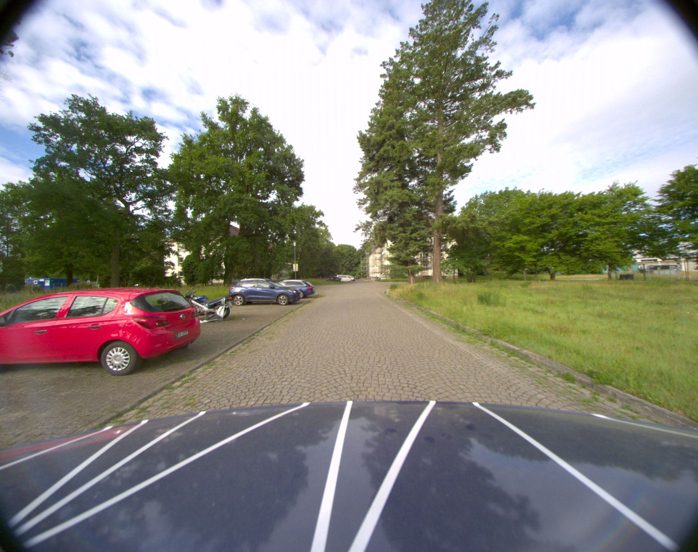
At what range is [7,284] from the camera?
31165 mm

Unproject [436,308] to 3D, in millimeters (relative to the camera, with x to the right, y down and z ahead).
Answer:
(3793, 1286, 10736)

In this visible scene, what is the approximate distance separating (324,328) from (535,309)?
845cm

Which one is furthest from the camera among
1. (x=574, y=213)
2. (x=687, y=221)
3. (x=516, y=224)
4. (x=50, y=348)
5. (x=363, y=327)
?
(x=516, y=224)

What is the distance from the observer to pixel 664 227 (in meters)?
21.5

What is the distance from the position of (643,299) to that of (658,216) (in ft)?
48.5

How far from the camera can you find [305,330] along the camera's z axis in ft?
25.6

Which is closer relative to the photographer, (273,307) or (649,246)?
(273,307)

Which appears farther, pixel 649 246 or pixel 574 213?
pixel 574 213

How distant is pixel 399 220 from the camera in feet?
89.1

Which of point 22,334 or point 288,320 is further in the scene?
point 288,320

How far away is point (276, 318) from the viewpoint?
1062 cm

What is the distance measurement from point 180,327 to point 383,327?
5401 millimetres

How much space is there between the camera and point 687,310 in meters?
8.46

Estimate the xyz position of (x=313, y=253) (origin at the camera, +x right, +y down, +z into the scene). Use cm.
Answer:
(-1107, -746, 7255)

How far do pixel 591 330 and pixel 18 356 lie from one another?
39.7 feet

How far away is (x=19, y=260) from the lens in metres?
32.3

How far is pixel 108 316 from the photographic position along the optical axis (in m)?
4.18

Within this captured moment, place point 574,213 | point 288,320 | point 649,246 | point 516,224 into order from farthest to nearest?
point 516,224
point 574,213
point 649,246
point 288,320

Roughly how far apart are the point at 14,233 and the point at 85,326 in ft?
158

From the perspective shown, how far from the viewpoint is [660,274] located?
34.2 meters

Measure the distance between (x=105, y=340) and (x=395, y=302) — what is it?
1390 cm

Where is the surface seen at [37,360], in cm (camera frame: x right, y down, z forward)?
(-520, 135, 407)
